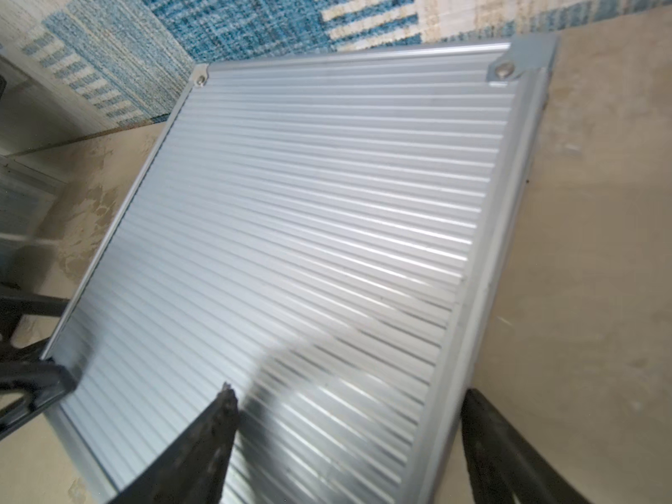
**Question:** Who's farther from the camera here, the surface at column 197, row 480 or the surface at column 75, row 116? Tell me briefly.
**Answer:** Looks like the surface at column 75, row 116.

**Question:** Depth ordering question: the surface at column 376, row 159 in front of the surface at column 489, row 464 relative to the camera?
**Answer:** No.

**Question:** Are the camera and the surface at column 35, row 64 more than 17 cm apart?
**Answer:** Yes.

